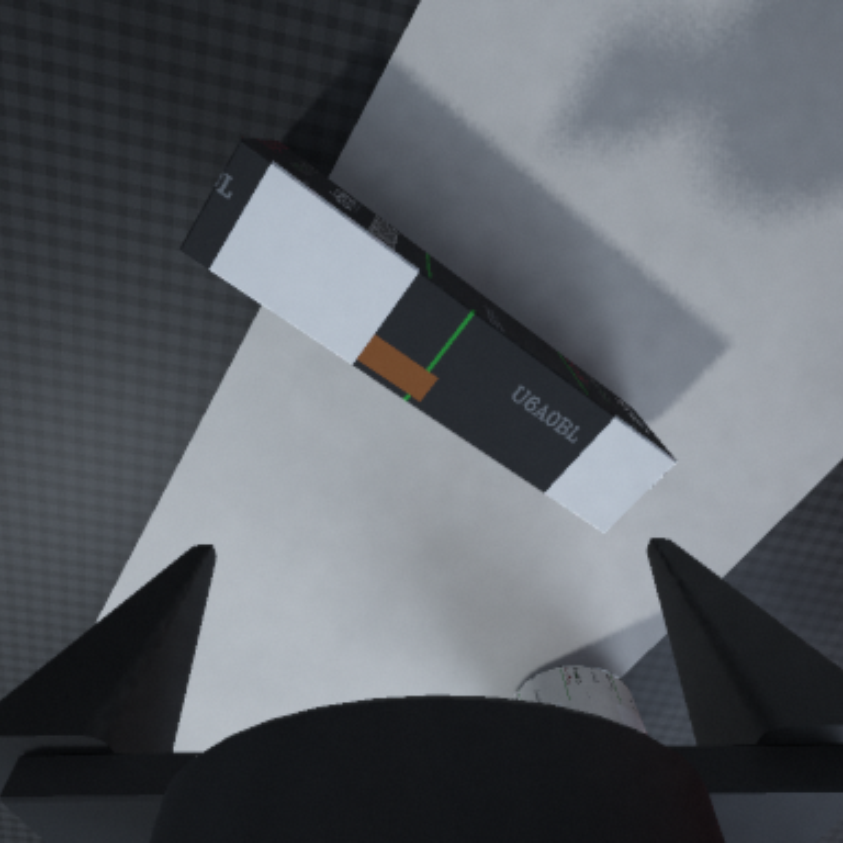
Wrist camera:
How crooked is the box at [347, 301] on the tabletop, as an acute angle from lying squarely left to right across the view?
36 degrees
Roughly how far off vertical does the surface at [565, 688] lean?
0 degrees
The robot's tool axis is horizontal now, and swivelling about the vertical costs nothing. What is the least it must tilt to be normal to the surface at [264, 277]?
90 degrees
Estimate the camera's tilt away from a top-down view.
24 degrees
